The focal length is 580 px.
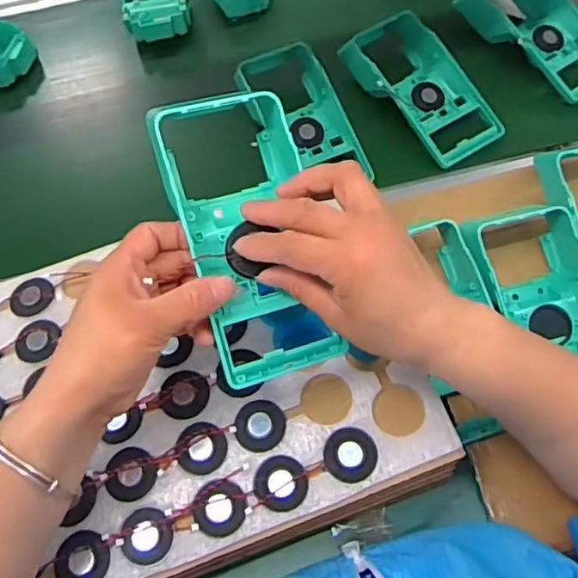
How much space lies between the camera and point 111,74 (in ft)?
2.898

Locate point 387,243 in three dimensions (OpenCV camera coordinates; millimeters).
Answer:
(53, -24, 312)

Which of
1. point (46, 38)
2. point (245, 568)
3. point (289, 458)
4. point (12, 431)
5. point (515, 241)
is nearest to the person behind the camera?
point (12, 431)

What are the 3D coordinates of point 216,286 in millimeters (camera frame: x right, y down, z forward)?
(-42, -1, 335)

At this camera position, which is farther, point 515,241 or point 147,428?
point 515,241

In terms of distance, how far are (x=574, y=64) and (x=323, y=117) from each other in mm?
296

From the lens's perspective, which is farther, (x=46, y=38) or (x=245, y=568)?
(x=46, y=38)

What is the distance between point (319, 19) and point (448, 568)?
646mm

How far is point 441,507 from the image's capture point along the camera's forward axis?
435mm

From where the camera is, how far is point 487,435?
0.450 meters

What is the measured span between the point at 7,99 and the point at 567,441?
719 millimetres

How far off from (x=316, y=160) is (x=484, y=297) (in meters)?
0.224

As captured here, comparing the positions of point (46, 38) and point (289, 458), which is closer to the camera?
point (289, 458)

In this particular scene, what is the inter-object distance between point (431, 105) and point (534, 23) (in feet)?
0.622

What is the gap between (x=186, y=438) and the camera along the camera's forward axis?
39.2 centimetres

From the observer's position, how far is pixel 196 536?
0.365 metres

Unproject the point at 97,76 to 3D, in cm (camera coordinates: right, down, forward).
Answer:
(-28.7, -31.8, 87.6)

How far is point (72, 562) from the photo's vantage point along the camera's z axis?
1.191 ft

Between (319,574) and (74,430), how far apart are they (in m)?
0.158

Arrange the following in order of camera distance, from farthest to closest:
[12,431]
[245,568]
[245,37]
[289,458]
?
[245,37] → [245,568] → [289,458] → [12,431]

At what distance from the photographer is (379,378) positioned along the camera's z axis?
1.324ft

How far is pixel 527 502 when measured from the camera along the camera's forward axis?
43.8 cm

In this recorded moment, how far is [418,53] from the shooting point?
0.654 m
